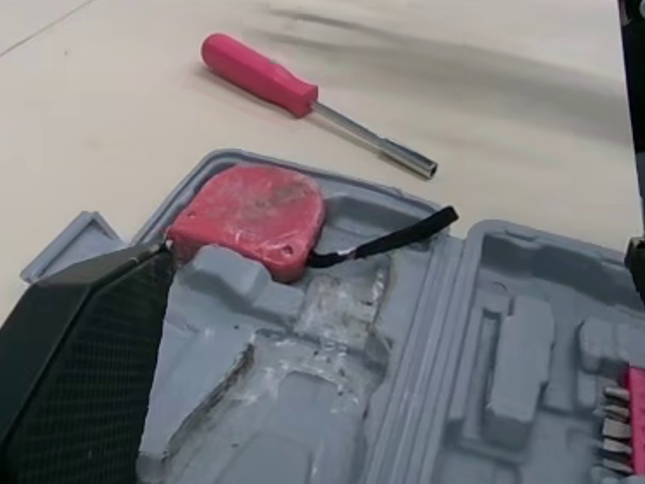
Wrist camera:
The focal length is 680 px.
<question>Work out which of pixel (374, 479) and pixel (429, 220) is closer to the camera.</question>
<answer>pixel (374, 479)</answer>
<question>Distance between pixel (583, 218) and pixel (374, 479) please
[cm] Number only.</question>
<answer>20.0</answer>
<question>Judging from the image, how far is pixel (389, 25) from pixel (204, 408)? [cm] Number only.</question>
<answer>36.9</answer>
